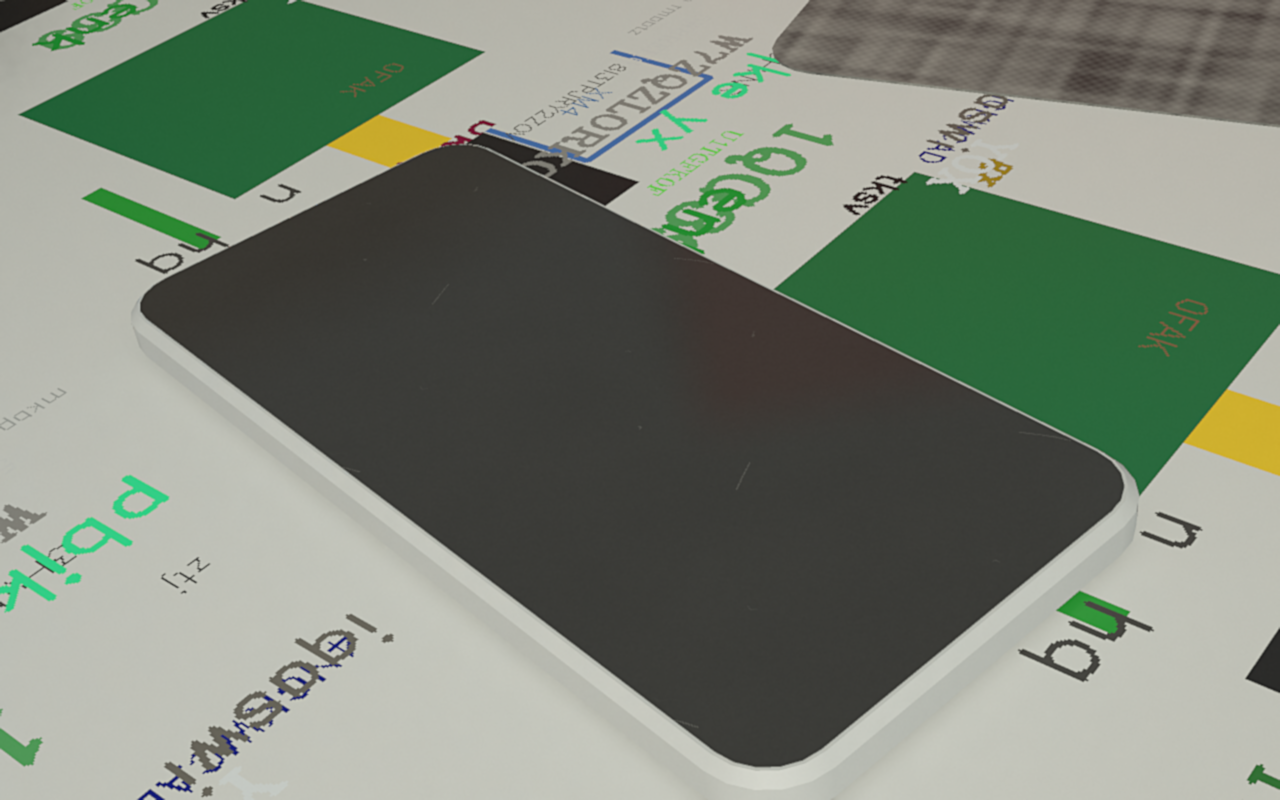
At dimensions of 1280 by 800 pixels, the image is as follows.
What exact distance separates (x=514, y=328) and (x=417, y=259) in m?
0.030

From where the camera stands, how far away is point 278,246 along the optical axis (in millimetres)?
296

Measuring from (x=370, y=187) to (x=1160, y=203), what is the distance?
5.57 inches

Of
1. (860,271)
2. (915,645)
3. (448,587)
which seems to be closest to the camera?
(915,645)

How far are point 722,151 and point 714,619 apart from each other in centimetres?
13.6

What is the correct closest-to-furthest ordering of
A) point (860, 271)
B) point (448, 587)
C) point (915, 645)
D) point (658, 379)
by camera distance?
1. point (915, 645)
2. point (448, 587)
3. point (658, 379)
4. point (860, 271)

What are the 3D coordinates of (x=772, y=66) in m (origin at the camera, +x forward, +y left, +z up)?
(0.350, -0.028, 0.070)

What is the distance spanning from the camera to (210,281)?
288 mm

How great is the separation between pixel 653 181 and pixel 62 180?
0.122 metres

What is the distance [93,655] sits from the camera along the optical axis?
0.229 m

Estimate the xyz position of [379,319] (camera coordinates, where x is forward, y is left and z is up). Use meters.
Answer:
(0.274, 0.042, 0.013)

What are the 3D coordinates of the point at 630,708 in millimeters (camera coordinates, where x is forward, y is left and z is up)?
(202, 1, -37)

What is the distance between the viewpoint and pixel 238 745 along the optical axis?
21.3 centimetres

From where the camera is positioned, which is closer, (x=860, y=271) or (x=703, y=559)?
(x=703, y=559)

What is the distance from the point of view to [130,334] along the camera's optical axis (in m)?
0.293

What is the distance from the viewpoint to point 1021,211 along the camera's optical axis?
296 millimetres

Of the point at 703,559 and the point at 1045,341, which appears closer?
the point at 703,559

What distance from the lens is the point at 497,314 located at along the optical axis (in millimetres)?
271

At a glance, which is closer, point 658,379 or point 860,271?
point 658,379

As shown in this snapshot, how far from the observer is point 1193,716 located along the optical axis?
202 millimetres

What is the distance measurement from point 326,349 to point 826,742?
114 mm

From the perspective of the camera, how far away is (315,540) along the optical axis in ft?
0.800

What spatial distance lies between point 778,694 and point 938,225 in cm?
12.1
